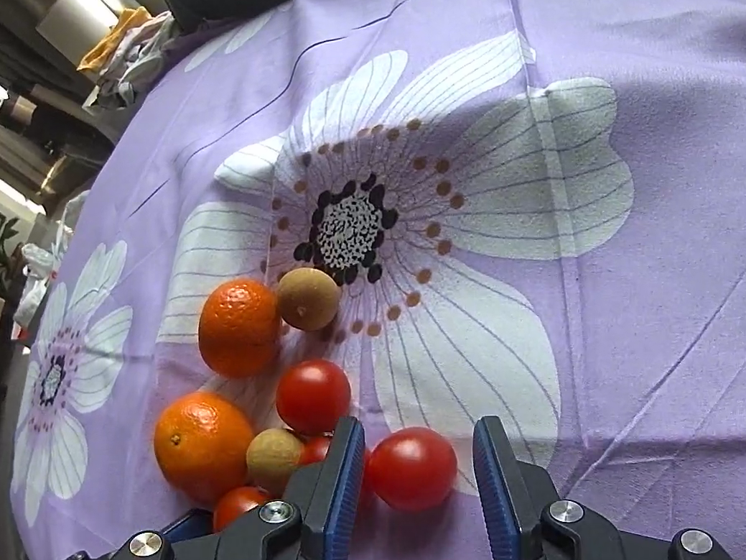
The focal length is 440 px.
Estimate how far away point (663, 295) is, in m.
0.124
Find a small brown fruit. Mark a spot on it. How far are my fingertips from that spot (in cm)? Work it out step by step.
Where the fingertips would meet: at (421, 438), depth ≈ 12.9 cm
Small brown fruit: at (305, 294), depth ≈ 17.6 cm
Forward = object depth − fingertip depth = 17.6 − 12.9 = 4.7 cm
Right of the fingertips ≈ -4.7 cm
Down from the fingertips ≈ -4.5 cm
Straight-line distance = √(forward² + right² + down²) = √(4.7² + (-4.7)² + (-4.5)²) = 8.0 cm
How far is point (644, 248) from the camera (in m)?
0.133
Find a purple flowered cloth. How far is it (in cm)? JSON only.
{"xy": [597, 174], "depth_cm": 14.7}
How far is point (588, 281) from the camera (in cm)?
14.1
